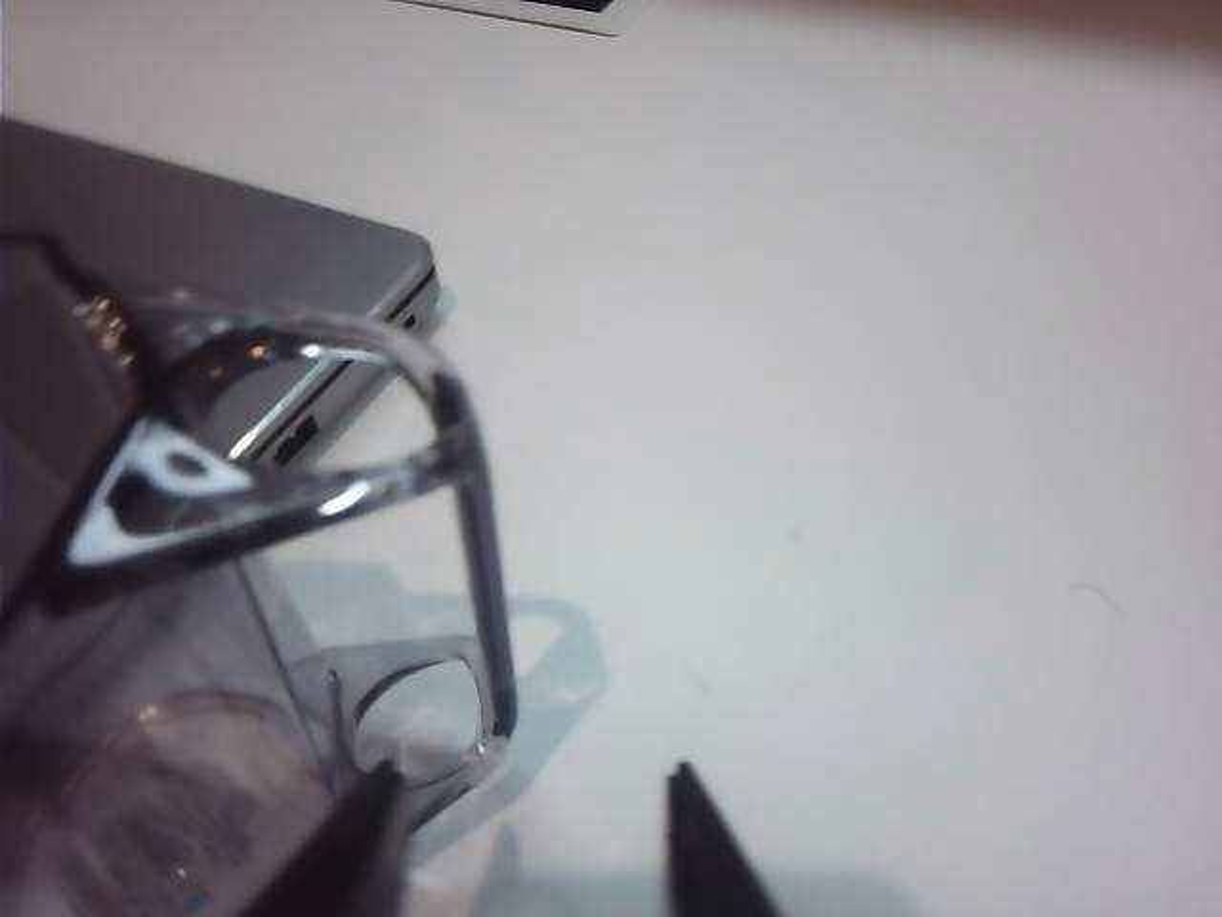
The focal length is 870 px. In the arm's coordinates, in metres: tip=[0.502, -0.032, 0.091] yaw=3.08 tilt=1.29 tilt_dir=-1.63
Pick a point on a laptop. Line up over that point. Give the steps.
Laptop: pixel (146, 224)
Going straight down, the gripper lands: below the image
Offset right in the image: about -0.124 m
Offset up in the image: about 0.166 m
Image right, in the arm's axes = (cos(yaw), sin(yaw)) = (cos(3.08), sin(3.08)) = (-0.998, 0.062)
Image up, in the arm's axes = (-sin(yaw), cos(yaw)) = (-0.062, -0.998)
Move = offset right * image right + offset up * image up = -0.124 * (-0.998, 0.062) + 0.166 * (-0.062, -0.998) = (0.113, -0.173) m
New position = tip + move = (0.502, -0.032) + (0.113, -0.173) = (0.615, -0.205) m
Distance to move = sqrt(0.113^2 + (-0.173)^2) = 0.207 m
Lined up already (within 0.02 m)? 0.207 >= 0.02, so no
